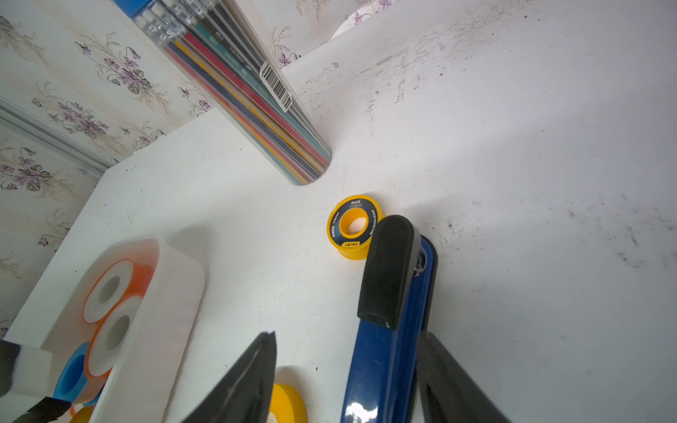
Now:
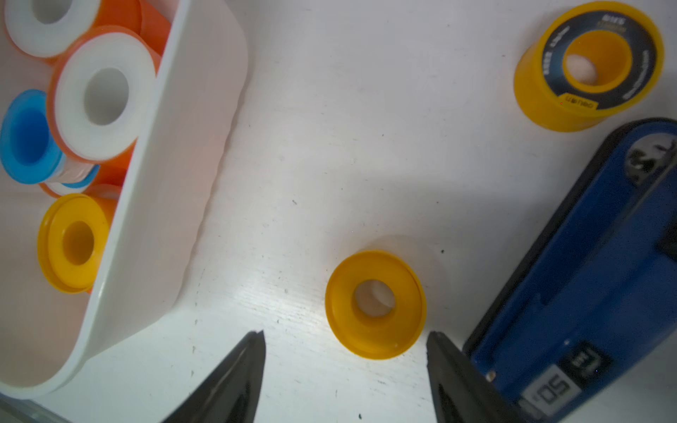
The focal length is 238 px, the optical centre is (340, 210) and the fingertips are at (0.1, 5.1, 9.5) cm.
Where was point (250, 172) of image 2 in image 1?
[202, 353]
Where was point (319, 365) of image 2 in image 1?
out of view
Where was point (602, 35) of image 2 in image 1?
[353, 210]
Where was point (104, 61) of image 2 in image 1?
[121, 313]
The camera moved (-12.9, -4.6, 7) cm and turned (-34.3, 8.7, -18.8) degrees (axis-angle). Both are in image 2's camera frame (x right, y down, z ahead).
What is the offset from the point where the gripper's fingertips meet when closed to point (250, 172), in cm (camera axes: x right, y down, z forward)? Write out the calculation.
Same point in image 1: (202, 353)
Lens distortion: small
With the camera's turn undone = (202, 353) rotated by (34.3, -8.7, 18.8) degrees = (150, 148)
Shift in x = 150 - 250 = -100 px
Pixels from centre = 150 - 340 = -190 px
Depth = (focal length * move right - pixels from centre * move ahead) / shift = (238 * (-12.9) - (-190) * 7) / (-100) = (-3070.2 - (-1330)) / (-100) = -1740.2 / (-100) = 17.4 cm
Right of the camera: about -6.6 cm
Down from the camera: about -2.5 cm
Offset = (right, down, depth) - fingertips = (-6.6, -2.5, 17.4) - (0.1, 5.1, 9.5) = (-6.7, -7.6, 7.9) cm
If I closed now, would that point be between the fingertips? no
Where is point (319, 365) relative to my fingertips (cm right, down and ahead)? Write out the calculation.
Same point in image 1: out of view, so can't triangulate
Depth: about 15.6 cm
Right of the camera: about -1.4 cm
Down from the camera: about 9.5 cm
Offset = (right, down, depth) - fingertips = (-1.4, 9.5, 15.6) - (0.1, 5.1, 9.5) = (-1.5, 4.4, 6.1) cm
If I closed now, would that point be between the fingertips? no
